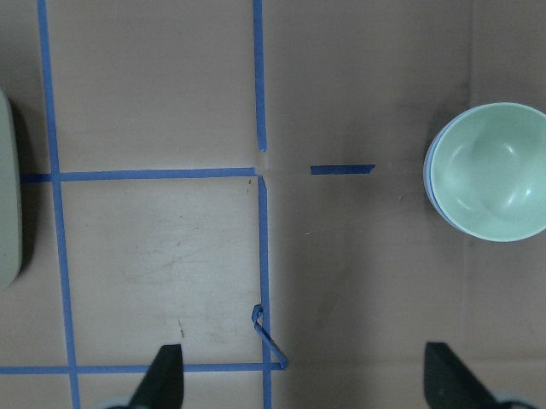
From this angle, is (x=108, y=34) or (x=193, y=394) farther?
(x=193, y=394)

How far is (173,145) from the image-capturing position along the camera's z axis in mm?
452

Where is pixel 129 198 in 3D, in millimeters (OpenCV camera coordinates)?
(-172, -6, 460)

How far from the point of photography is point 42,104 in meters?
0.447

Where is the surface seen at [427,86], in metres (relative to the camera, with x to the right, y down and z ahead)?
(0.170, -0.132, 0.444)

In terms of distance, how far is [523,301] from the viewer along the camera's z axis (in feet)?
1.551

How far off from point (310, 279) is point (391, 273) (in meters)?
0.095

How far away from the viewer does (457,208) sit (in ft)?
1.431

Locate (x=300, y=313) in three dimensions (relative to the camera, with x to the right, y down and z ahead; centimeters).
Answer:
(2.9, 13.2, 47.6)

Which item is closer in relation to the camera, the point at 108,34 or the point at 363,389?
the point at 108,34

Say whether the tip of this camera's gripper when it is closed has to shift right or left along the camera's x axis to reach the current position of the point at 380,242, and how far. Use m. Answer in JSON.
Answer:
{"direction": "right", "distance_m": 0.110}

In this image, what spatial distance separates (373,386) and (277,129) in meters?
0.334

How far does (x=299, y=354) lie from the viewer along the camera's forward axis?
0.482 m

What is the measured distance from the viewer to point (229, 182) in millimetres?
457

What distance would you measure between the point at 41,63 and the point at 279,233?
0.330m

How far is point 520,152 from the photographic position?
0.429 m

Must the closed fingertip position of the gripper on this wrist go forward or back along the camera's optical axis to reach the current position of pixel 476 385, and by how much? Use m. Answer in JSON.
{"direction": "back", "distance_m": 0.046}

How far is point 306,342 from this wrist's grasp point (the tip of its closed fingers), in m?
0.339

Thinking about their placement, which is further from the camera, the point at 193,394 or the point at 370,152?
the point at 193,394

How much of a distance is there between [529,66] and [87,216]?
0.533 metres

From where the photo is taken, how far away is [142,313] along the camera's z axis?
0.477m

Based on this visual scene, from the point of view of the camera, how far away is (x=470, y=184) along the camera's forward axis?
0.446 m

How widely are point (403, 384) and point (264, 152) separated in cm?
33.2

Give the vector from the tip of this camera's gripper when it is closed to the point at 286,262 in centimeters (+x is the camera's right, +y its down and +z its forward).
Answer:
(-0.1, 1.1, 30.7)

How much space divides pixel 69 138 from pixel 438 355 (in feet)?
1.477
